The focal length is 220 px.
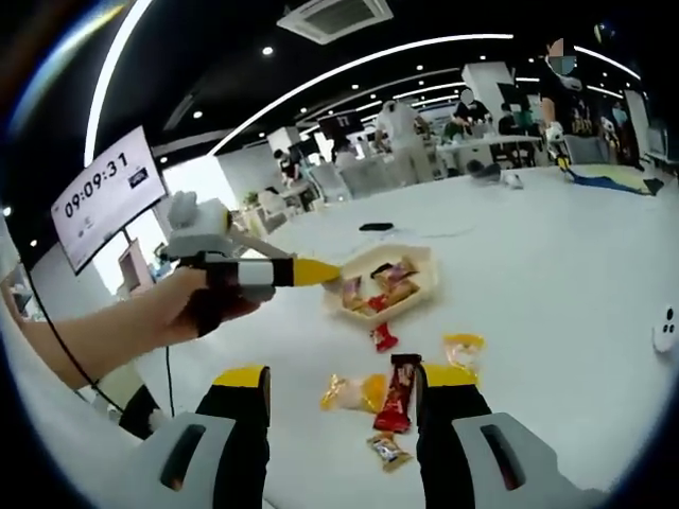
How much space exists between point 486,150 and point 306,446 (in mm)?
2971

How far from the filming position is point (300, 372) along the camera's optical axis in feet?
0.945

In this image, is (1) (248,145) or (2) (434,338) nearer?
(2) (434,338)

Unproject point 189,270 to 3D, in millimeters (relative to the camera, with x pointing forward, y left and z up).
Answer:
(179, 148, -8)

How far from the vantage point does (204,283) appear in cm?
18.2

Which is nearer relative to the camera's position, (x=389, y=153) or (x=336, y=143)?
(x=389, y=153)

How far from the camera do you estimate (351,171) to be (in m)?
1.893

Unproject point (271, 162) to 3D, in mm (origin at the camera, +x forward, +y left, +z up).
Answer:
(5448, 1964, 2709)

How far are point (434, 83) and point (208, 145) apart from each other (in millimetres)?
6061

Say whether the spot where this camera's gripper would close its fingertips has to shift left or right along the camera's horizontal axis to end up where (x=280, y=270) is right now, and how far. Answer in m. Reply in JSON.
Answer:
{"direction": "left", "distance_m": 0.069}

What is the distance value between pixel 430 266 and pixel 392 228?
0.847ft

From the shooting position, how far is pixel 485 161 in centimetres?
210.5

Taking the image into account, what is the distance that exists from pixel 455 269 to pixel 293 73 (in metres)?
4.358

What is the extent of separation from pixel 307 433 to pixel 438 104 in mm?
6641

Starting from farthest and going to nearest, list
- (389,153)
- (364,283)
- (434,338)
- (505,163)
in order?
(505,163), (389,153), (364,283), (434,338)

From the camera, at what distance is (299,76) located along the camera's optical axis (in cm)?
306.3

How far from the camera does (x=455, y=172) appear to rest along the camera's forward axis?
9.196ft

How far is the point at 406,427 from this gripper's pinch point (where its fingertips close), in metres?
0.123

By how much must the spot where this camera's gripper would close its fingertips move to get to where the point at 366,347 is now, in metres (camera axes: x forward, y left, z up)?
(0.165, -0.020, -0.061)

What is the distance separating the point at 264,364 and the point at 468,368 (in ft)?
0.974

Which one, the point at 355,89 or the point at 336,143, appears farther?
the point at 355,89

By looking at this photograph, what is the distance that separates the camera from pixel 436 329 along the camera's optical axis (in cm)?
27.3

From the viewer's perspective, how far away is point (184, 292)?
0.572 ft

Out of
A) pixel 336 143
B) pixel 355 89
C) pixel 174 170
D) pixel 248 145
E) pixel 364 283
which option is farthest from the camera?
pixel 248 145

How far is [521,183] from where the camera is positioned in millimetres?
557

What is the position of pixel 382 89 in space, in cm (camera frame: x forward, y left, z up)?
(458.0, -102.8, 457.6)

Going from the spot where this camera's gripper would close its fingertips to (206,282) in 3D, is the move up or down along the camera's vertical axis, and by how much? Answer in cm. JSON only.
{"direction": "up", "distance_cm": 3.6}
